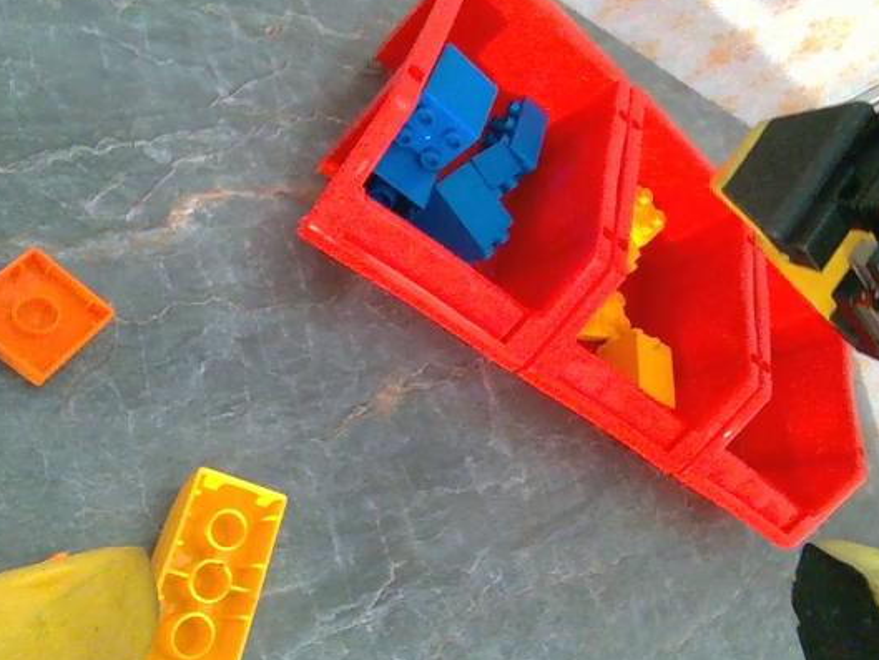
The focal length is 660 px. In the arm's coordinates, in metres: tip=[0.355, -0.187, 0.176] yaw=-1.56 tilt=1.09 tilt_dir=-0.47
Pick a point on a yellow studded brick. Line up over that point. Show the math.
Yellow studded brick: at (213, 600)
Going straight down, the gripper lands at: (140, 617)
Error right in the picture ≈ 0.014 m
Error up in the picture ≈ 0.004 m
Picture right, in the arm's axes = (cos(yaw), sin(yaw)) = (cos(-1.56), sin(-1.56)) = (0.011, -1.000)
Picture up, in the arm's axes = (-sin(yaw), cos(yaw)) = (1.000, 0.011)
Move = error right · picture right + error up · picture up = 0.014 · (0.011, -1.000) + 0.004 · (1.000, 0.011) = (0.004, -0.014) m
New position = tip + move = (0.355, -0.187) + (0.004, -0.014) = (0.359, -0.201) m
Distance to move = √(0.004² + (-0.014)²) = 0.015 m
Lined up already (within 0.02 m)? 0.015 < 0.02, so yes
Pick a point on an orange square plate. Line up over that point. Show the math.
Orange square plate: at (34, 315)
Going straight down, the gripper lands at: (140, 617)
Error right in the picture ≈ -0.053 m
Error up in the picture ≈ 0.086 m
Picture right, in the arm's axes = (cos(yaw), sin(yaw)) = (cos(-1.56), sin(-1.56)) = (0.011, -1.000)
Picture up, in the arm's axes = (-sin(yaw), cos(yaw)) = (1.000, 0.011)
Move = error right · picture right + error up · picture up = -0.053 · (0.011, -1.000) + 0.086 · (1.000, 0.011) = (0.085, 0.054) m
New position = tip + move = (0.355, -0.187) + (0.085, 0.054) = (0.440, -0.133) m
Distance to move = √(0.085² + 0.054²) = 0.101 m
Lined up already (within 0.02 m)? 0.101 ≥ 0.02, so no
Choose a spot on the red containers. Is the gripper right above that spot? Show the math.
Red containers: at (437, 268)
Going straight down, the gripper lands at: (140, 617)
Error right in the picture ≈ 0.080 m
Error up in the picture ≈ 0.138 m
Picture right, in the arm's axes = (cos(yaw), sin(yaw)) = (cos(-1.56), sin(-1.56)) = (0.011, -1.000)
Picture up, in the arm's axes = (-sin(yaw), cos(yaw)) = (1.000, 0.011)
Move = error right · picture right + error up · picture up = 0.080 · (0.011, -1.000) + 0.138 · (1.000, 0.011) = (0.139, -0.078) m
New position = tip + move = (0.355, -0.187) + (0.139, -0.078) = (0.494, -0.265) m
Distance to move = √(0.139² + (-0.078)²) = 0.159 m
Lined up (within 0.02 m)? 0.159 ≥ 0.02, so no
